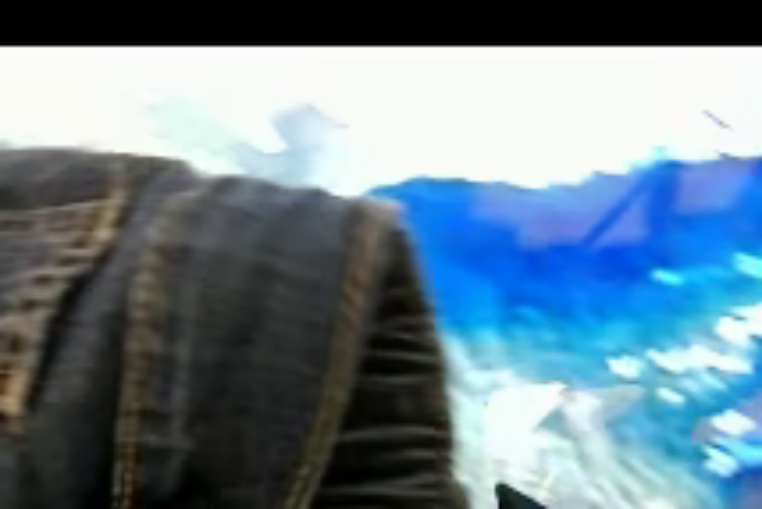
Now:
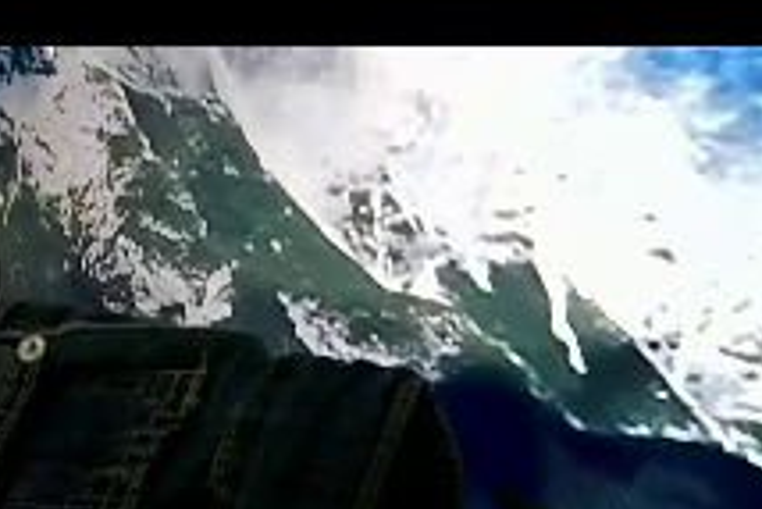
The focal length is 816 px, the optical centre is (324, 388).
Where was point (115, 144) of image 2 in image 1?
out of view
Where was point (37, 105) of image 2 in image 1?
out of view
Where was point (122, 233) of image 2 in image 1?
out of view
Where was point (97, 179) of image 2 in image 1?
out of view
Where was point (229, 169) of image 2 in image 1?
out of view
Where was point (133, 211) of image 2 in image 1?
out of view
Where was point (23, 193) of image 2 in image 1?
out of view
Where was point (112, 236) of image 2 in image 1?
out of view
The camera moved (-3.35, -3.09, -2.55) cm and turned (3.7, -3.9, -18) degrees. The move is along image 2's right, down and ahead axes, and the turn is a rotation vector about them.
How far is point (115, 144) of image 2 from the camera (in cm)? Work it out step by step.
Same point in image 1: out of view, so can't triangulate
Estimated depth ≈ 29.5 cm
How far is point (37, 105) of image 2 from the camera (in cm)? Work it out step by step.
Same point in image 1: out of view, so can't triangulate
Estimated depth ≈ 30.7 cm
